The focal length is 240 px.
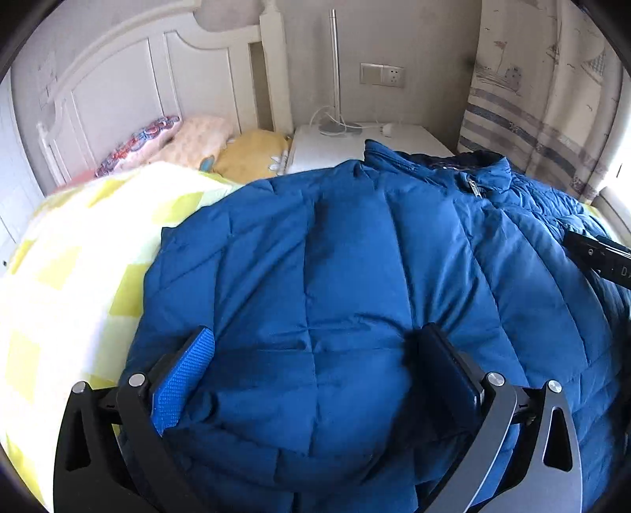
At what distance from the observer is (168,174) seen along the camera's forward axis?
244 millimetres

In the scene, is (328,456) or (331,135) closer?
(328,456)

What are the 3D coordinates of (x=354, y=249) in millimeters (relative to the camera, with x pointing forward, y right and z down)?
(129, 20, -6)

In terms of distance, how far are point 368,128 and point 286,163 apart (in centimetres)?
35.6

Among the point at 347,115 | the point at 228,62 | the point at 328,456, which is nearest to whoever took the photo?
the point at 328,456

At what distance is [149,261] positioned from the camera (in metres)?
0.183

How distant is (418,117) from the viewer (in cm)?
78.3

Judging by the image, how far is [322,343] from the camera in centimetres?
10.0

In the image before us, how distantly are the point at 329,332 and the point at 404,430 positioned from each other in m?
0.054

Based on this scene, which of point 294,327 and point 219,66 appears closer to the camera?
point 294,327

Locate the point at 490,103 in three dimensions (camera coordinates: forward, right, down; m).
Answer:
(0.467, 0.515, -0.468)

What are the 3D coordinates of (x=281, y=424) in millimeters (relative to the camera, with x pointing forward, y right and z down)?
(76, -13, 61)

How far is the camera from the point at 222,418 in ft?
0.249

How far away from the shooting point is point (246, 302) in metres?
0.120

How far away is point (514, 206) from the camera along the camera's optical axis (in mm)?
162

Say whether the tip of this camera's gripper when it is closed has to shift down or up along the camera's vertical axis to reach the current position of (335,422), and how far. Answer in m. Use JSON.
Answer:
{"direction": "down", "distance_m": 0.026}

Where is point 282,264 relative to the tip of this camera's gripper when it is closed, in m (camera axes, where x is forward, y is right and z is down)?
(0.001, -0.018, -0.033)

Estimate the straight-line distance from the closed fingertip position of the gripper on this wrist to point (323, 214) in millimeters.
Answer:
71

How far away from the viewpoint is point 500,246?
0.392 ft

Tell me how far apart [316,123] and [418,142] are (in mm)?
370

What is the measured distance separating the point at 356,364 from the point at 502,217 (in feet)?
0.467

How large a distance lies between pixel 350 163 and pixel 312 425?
0.227m

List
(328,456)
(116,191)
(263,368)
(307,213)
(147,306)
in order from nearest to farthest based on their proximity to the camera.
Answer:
(328,456)
(263,368)
(147,306)
(307,213)
(116,191)

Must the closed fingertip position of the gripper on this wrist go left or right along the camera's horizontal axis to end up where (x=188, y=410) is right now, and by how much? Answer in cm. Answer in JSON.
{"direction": "left", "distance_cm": 5.2}

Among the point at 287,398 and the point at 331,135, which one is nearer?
the point at 287,398

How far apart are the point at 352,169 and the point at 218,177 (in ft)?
0.578

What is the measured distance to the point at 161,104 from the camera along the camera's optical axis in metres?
0.661
